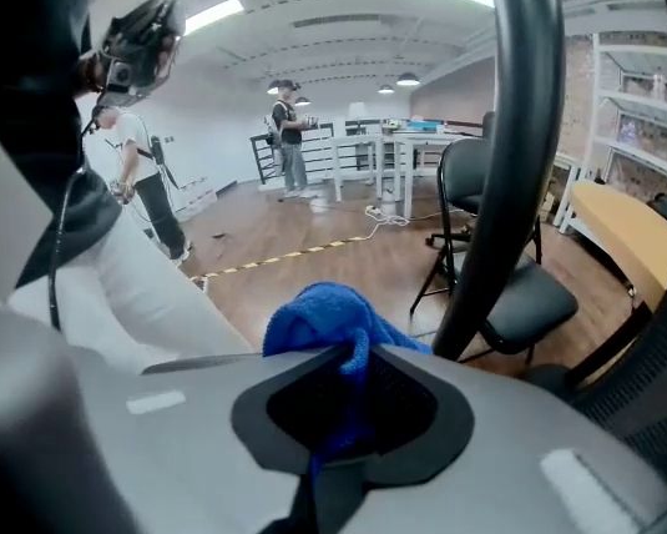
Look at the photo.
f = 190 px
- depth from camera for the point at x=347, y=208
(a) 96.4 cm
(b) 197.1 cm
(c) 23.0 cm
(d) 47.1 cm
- b
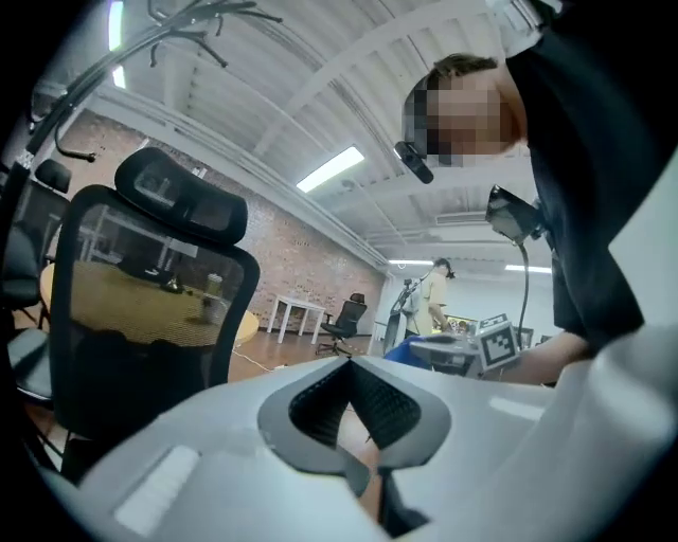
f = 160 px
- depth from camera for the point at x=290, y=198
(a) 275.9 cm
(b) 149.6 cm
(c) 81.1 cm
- a
